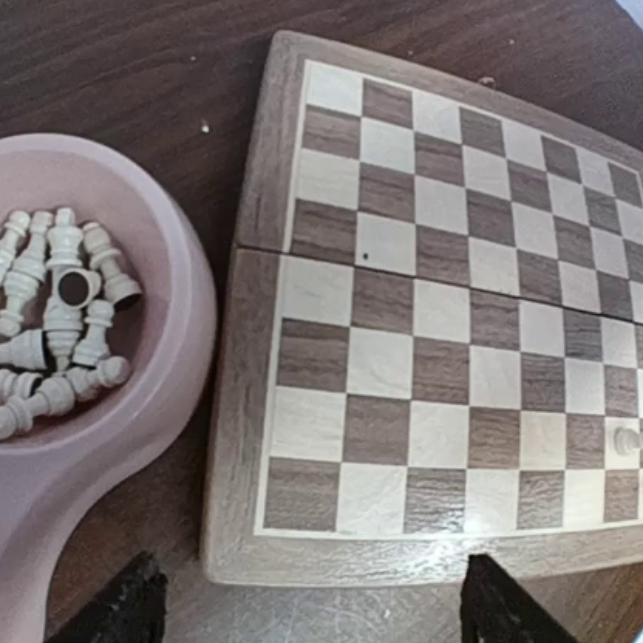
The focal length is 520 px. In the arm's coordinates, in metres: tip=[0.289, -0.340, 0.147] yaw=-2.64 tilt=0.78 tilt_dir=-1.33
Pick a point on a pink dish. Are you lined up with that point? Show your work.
Pink dish: pixel (187, 299)
Spot straight below the gripper: (247, 531)
Offset right in the picture ≈ -0.028 m
Offset up in the picture ≈ 0.086 m
Picture right, in the arm's axes = (cos(yaw), sin(yaw)) = (cos(-2.64), sin(-2.64)) = (-0.877, -0.481)
Picture up, in the arm's axes = (-sin(yaw), cos(yaw)) = (0.481, -0.877)
Move = offset right × picture right + offset up × picture up = -0.028 × (-0.877, -0.481) + 0.086 × (0.481, -0.877) = (0.066, -0.062) m
Target = tip + move = (0.289, -0.340) + (0.066, -0.062) = (0.355, -0.402) m
Distance to move = √(0.066² + (-0.062)²) = 0.091 m
Lined up (within 0.02 m)? 0.091 ≥ 0.02, so no
